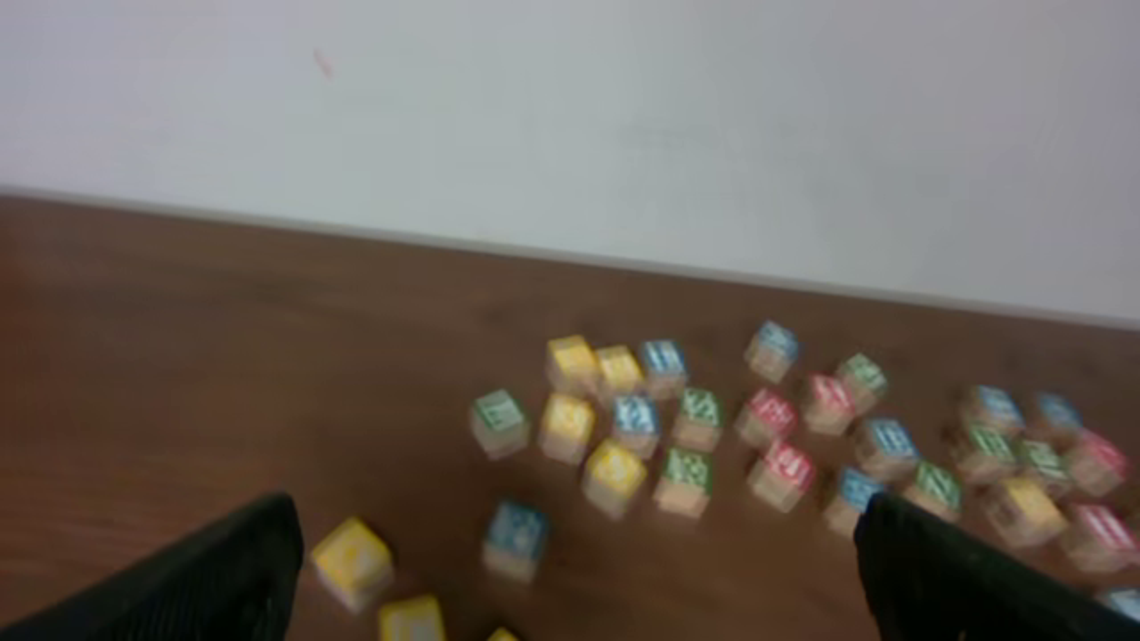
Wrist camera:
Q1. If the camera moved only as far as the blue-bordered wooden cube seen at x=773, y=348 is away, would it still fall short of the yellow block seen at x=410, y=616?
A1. no

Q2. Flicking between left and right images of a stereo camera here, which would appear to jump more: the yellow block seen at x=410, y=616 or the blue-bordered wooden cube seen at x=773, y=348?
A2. the yellow block

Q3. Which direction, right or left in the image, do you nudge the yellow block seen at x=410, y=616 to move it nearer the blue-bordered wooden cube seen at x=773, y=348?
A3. right

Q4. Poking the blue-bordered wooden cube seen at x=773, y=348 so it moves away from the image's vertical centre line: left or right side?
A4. left

